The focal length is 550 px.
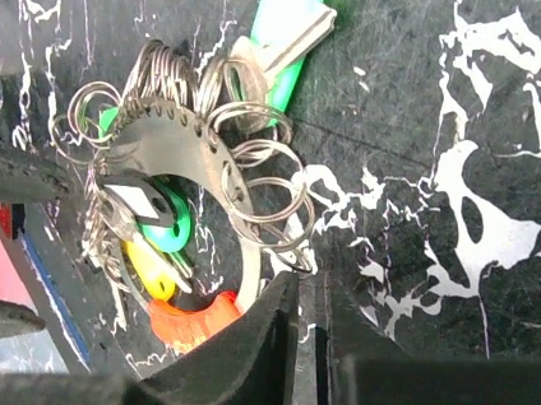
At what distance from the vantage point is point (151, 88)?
0.657ft

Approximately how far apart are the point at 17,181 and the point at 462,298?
4.65 inches

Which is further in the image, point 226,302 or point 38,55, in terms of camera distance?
point 38,55

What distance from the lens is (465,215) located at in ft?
0.38

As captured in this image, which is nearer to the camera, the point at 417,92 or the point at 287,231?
the point at 417,92

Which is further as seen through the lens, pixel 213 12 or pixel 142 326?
pixel 142 326

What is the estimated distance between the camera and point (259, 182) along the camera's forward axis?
17.2cm

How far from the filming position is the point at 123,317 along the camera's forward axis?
300 millimetres

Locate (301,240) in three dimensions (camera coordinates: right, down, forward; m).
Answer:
(0.010, 0.011, 0.163)

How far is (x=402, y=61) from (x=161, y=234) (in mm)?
145

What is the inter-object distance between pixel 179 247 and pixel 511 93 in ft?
0.51

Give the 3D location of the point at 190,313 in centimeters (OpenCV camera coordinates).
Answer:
(-3.2, 4.7, 23.5)

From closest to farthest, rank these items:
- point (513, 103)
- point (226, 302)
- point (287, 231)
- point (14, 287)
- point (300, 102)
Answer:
point (513, 103)
point (300, 102)
point (287, 231)
point (226, 302)
point (14, 287)

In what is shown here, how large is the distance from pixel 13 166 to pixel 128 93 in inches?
2.89

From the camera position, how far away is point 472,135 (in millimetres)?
109

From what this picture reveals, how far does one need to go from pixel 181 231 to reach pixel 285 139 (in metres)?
0.08

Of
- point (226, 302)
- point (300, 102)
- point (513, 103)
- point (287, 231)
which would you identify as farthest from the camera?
point (226, 302)

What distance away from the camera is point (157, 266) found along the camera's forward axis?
24.6 cm

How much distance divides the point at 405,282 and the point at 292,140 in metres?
0.05

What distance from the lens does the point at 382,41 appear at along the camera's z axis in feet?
0.40

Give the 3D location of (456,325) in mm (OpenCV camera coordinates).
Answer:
(43, 29, 124)

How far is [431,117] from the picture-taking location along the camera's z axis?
0.378ft

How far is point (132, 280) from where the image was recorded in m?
0.27
